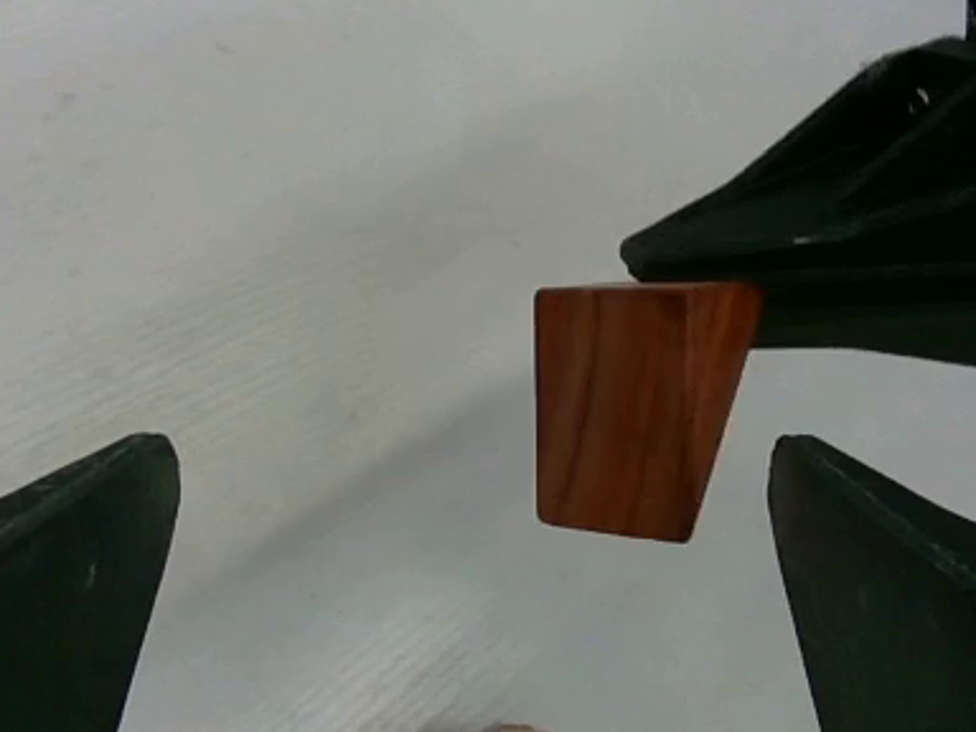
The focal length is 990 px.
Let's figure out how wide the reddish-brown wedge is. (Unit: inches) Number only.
1.3
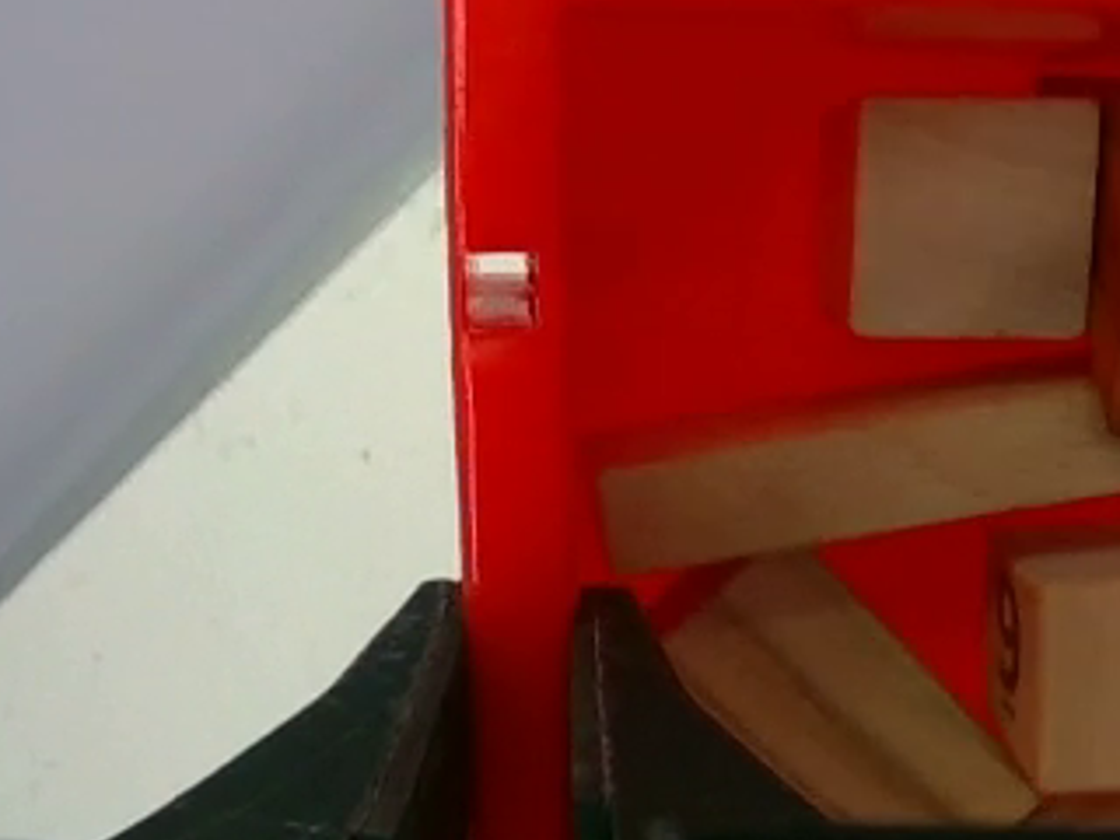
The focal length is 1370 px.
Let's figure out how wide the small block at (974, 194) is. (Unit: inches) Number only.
1.1
